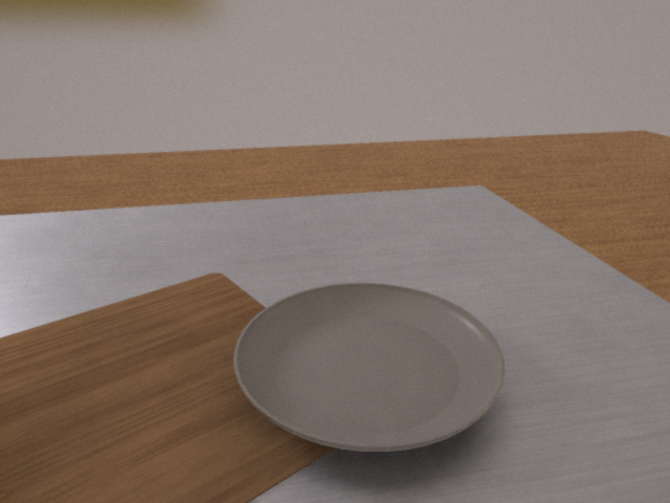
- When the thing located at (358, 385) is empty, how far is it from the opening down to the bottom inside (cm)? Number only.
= 1.5
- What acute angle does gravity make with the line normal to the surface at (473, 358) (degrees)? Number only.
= 24
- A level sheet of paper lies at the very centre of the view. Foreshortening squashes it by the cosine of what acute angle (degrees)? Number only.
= 66
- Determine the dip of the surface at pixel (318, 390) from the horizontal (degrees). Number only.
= 0
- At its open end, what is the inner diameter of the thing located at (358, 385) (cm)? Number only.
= 15.5
